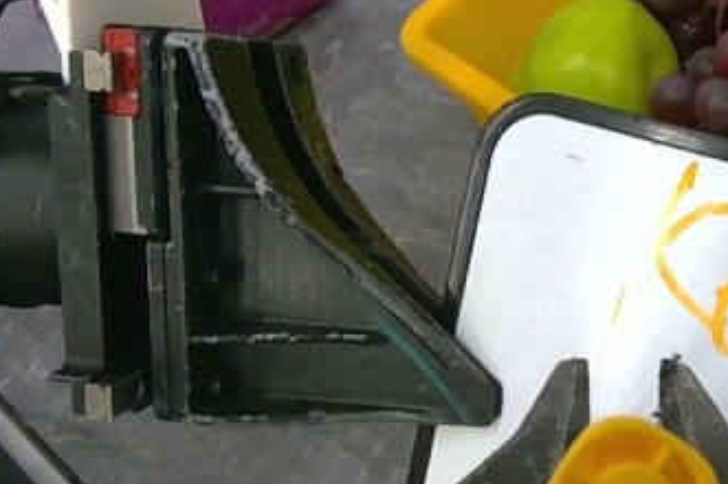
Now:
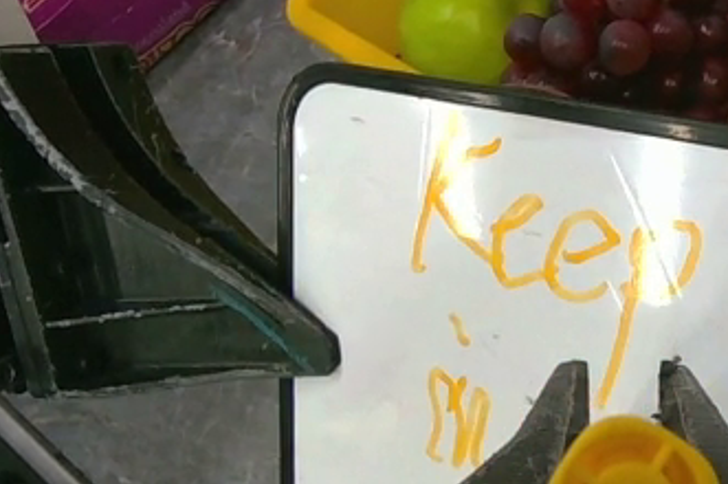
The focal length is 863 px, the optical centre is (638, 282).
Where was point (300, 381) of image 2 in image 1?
[445, 430]
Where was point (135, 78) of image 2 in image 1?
[304, 83]
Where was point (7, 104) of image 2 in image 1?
[206, 92]
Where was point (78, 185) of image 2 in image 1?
[261, 189]
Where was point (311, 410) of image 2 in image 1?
[454, 461]
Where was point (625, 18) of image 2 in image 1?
out of view
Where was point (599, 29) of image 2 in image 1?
out of view
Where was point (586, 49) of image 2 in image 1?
out of view
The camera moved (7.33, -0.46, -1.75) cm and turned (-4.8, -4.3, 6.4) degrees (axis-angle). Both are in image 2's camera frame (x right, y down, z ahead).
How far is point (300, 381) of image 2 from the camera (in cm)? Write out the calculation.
In image 1: (445, 430)
Lens distortion: small
With the camera's turn undone = (445, 430) rotated by (4.8, 4.3, -6.4) degrees = (527, 372)
Shift in x = 527 - 300 = 227 px
Pixels from centre = 527 - 638 = -111 px
Depth = (focal length * move right - pixels from centre * move ahead) / shift = (863 * 7.33 - (-111) * (-1.75)) / 227 = (6325.79 - 194.25) / 227 = 6131.54 / 227 = 27.0 cm
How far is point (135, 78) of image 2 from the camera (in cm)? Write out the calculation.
In image 1: (304, 83)
Lens distortion: small
With the camera's turn undone = (304, 83) rotated by (4.8, 4.3, -6.4) degrees = (347, 47)
Shift in x = 347 - 135 = 212 px
Pixels from centre = 347 - 638 = -291 px
Depth = (focal length * move right - pixels from centre * move ahead) / shift = (863 * 7.33 - (-291) * (-1.75)) / 212 = (6325.79 - 509.25) / 212 = 5816.54 / 212 = 27.4 cm
